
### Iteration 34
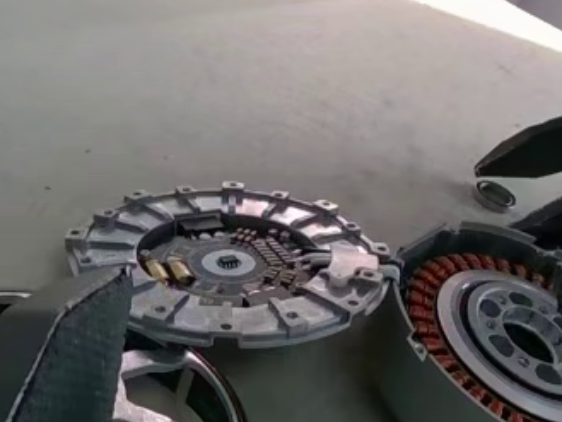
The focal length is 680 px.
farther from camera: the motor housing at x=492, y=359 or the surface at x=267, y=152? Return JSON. {"answer": "surface at x=267, y=152"}
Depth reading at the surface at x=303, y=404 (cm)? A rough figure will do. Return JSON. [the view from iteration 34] {"answer_cm": 19}
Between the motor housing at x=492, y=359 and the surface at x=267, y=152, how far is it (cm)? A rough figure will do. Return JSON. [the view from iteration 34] {"answer_cm": 14}

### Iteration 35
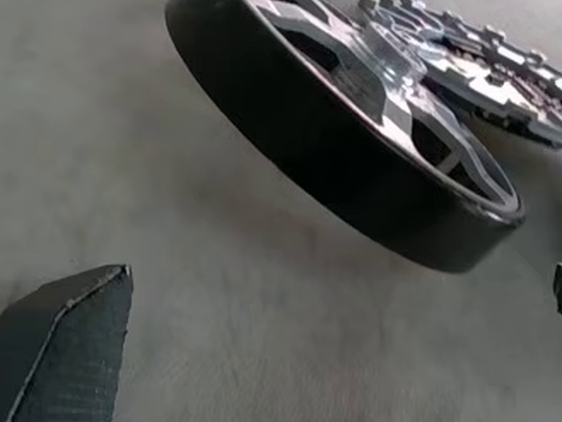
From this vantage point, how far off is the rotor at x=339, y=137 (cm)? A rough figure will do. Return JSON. {"answer_cm": 12}
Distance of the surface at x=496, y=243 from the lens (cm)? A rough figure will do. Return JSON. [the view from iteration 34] {"answer_cm": 22}
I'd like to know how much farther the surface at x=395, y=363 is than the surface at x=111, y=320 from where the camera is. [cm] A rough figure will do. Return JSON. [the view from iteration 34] {"answer_cm": 8}
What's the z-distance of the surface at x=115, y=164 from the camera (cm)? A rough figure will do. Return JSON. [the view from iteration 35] {"answer_cm": 13}
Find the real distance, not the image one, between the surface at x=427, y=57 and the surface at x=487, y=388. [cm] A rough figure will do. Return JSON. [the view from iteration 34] {"answer_cm": 33}
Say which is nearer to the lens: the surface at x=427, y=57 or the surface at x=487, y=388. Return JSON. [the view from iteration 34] {"answer": "surface at x=487, y=388"}
